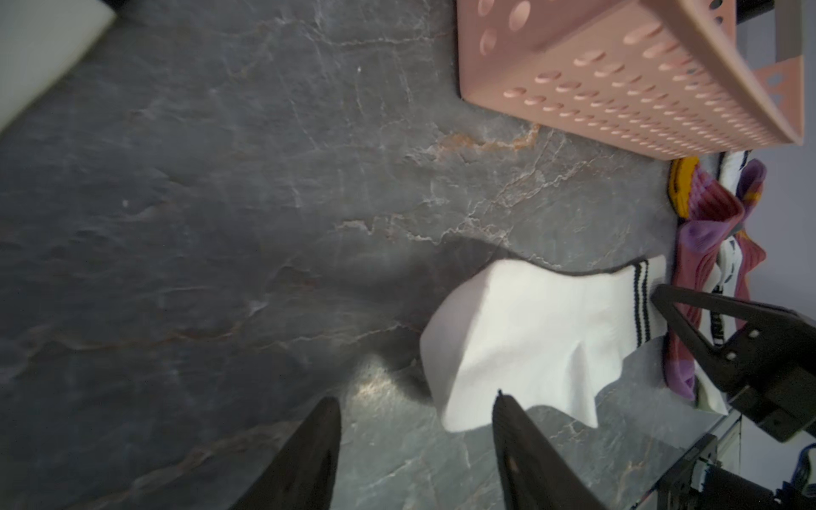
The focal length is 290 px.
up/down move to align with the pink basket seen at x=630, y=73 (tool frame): Up 96 mm
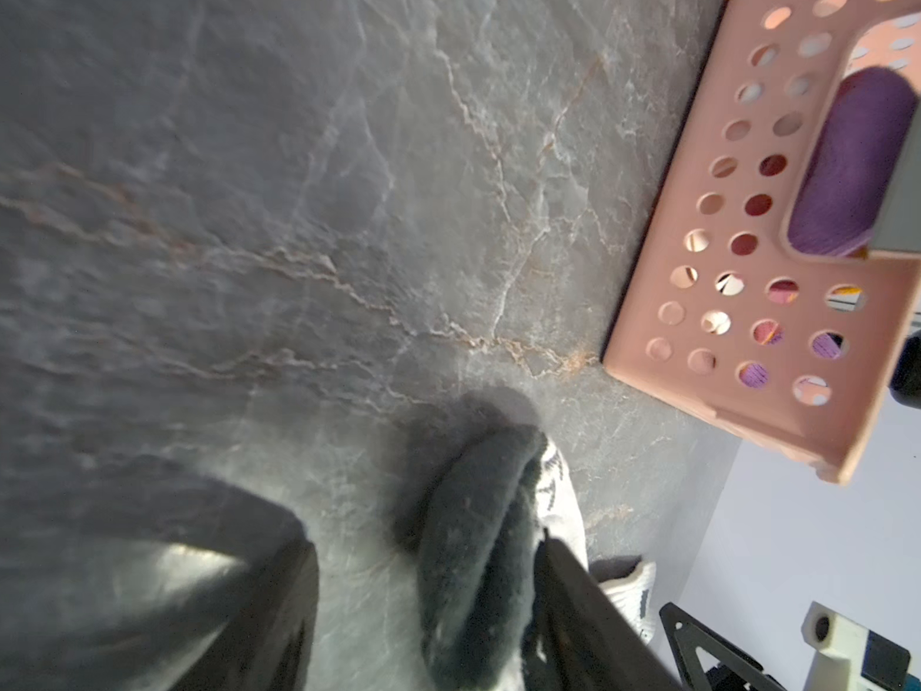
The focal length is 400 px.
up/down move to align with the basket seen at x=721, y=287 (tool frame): Up 36 mm
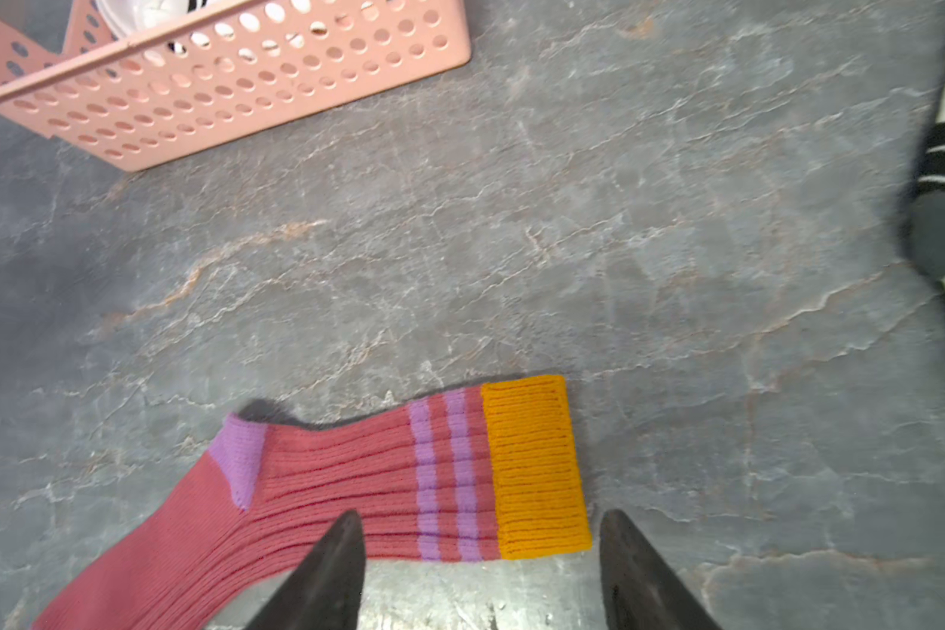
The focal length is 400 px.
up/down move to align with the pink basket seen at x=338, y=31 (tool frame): Up 115 mm
